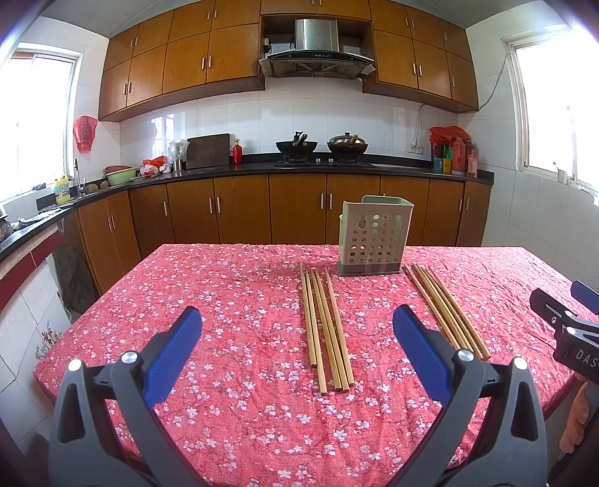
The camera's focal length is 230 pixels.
Q: does the camera sit more than 13 ft from the point at [294, 101]
A: no
Q: does the camera sit more than 2 ft from the point at [210, 330]
A: no
Q: does the camera sit more than 0.4 ft from the point at [226, 348]
A: yes
Q: does the camera sit more than 0.58 ft from the point at [349, 332]
A: yes
